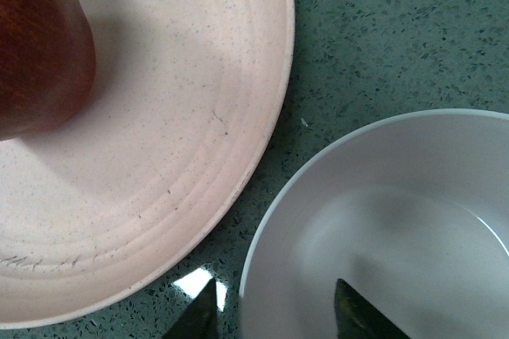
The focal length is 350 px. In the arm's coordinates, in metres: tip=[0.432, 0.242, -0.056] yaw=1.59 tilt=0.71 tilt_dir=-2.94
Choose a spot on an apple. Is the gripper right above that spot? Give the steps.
Apple: at (29, 63)
Where the gripper would land: (274, 282)
Error right in the picture: about -0.077 m
Error up in the picture: about 0.069 m
Picture right, in the arm's axes = (cos(yaw), sin(yaw)) = (cos(1.59), sin(1.59)) = (-0.019, 1.000)
Picture up, in the arm's axes = (-sin(yaw), cos(yaw)) = (-1.000, -0.019)
Move = error right * picture right + error up * picture up = -0.077 * (-0.019, 1.000) + 0.069 * (-1.000, -0.019) = (-0.068, -0.078) m
Target = tip + move = (0.432, 0.242) + (-0.068, -0.078) = (0.364, 0.164) m
Distance to move = sqrt((-0.068)^2 + (-0.078)^2) = 0.103 m
Lined up (within 0.02 m)? 0.103 >= 0.02, so no
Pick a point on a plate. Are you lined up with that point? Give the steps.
Plate: at (78, 213)
Where the gripper would land: (274, 282)
Error right in the picture: about -0.088 m
Error up in the picture: about 0.029 m
Picture right, in the arm's axes = (cos(yaw), sin(yaw)) = (cos(1.59), sin(1.59)) = (-0.019, 1.000)
Picture up, in the arm's axes = (-sin(yaw), cos(yaw)) = (-1.000, -0.019)
Move = error right * picture right + error up * picture up = -0.088 * (-0.019, 1.000) + 0.029 * (-1.000, -0.019) = (-0.027, -0.089) m
Target = tip + move = (0.432, 0.242) + (-0.027, -0.089) = (0.405, 0.153) m
Distance to move = sqrt((-0.027)^2 + (-0.089)^2) = 0.093 m
Lined up (within 0.02 m)? 0.093 >= 0.02, so no
